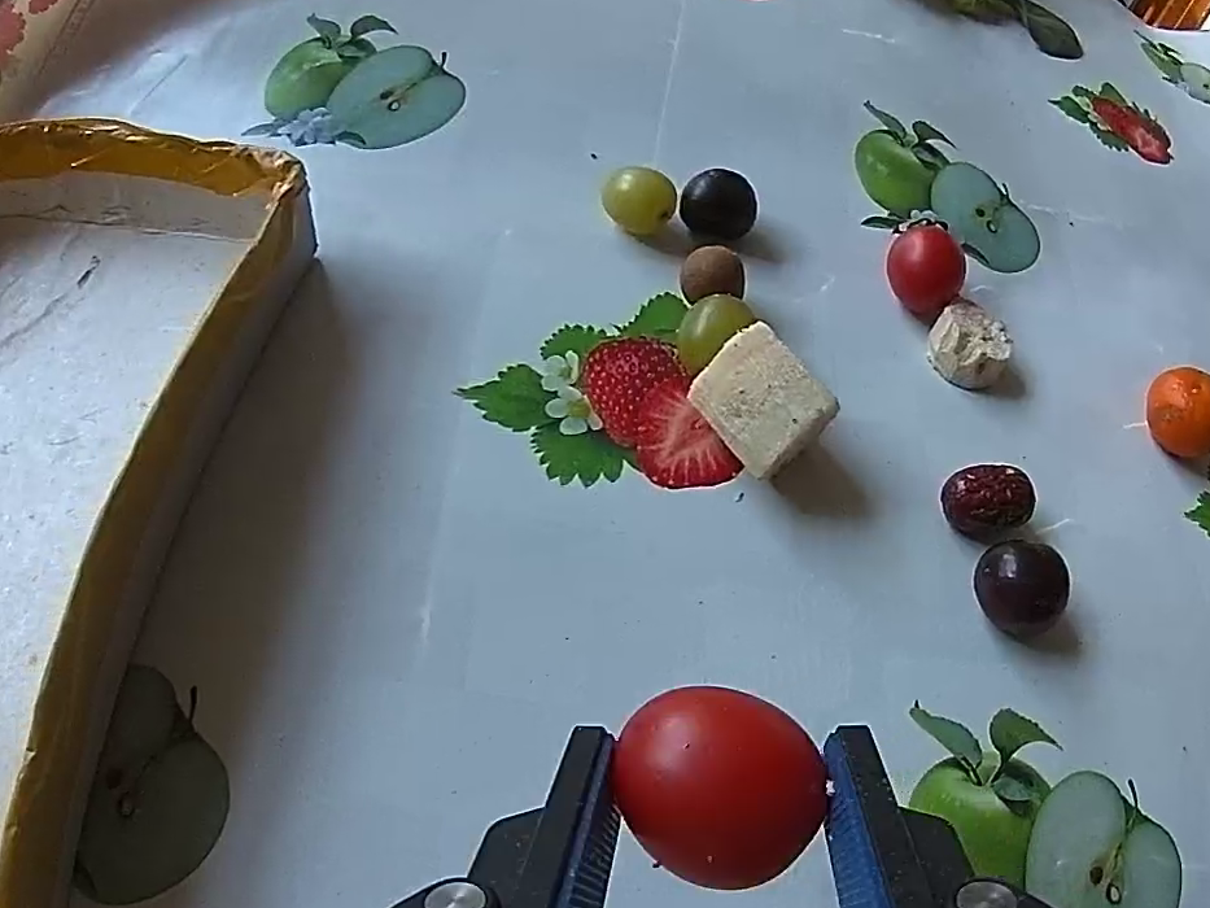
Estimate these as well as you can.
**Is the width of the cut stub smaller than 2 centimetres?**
No.

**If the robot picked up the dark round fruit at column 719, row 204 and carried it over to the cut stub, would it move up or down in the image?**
Down.

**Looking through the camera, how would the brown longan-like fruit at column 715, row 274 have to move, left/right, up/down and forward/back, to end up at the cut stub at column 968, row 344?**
Right by 8.8 centimetres, then down by 1.6 centimetres, then forward by 2.0 centimetres.

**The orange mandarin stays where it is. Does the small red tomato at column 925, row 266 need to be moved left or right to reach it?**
Right.

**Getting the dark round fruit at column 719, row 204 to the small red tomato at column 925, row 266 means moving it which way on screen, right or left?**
Right.

